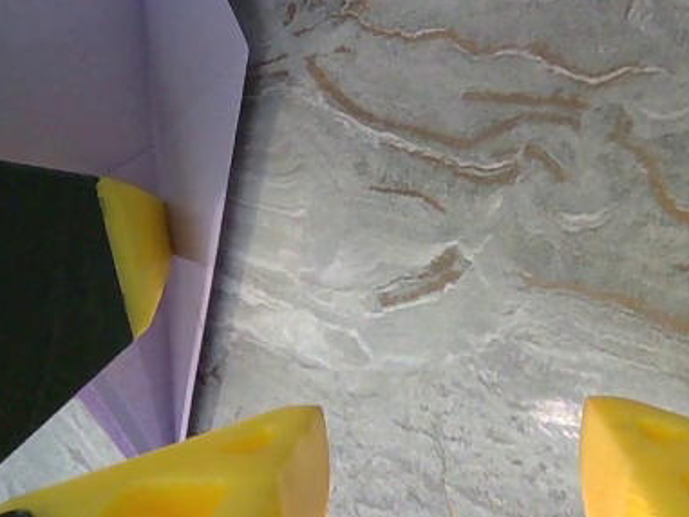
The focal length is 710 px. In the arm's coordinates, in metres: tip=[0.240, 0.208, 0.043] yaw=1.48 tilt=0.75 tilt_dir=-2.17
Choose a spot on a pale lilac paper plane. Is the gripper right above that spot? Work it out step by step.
Pale lilac paper plane: pixel (49, 13)
Spot straight below the gripper: (565, 369)
Error right in the picture: about -0.135 m
Error up in the picture: about 0.068 m
Picture right, in the arm's axes = (cos(yaw), sin(yaw)) = (cos(1.48), sin(1.48)) = (0.091, 0.996)
Picture up, in the arm's axes = (-sin(yaw), cos(yaw)) = (-0.996, 0.091)
Move = error right * picture right + error up * picture up = -0.135 * (0.091, 0.996) + 0.068 * (-0.996, 0.091) = (-0.080, -0.128) m
Goal = tip + move = (0.240, 0.208) + (-0.080, -0.128) = (0.160, 0.080) m
Distance to move = sqrt((-0.080)^2 + (-0.128)^2) = 0.151 m
Lined up (within 0.02 m)? 0.151 >= 0.02, so no
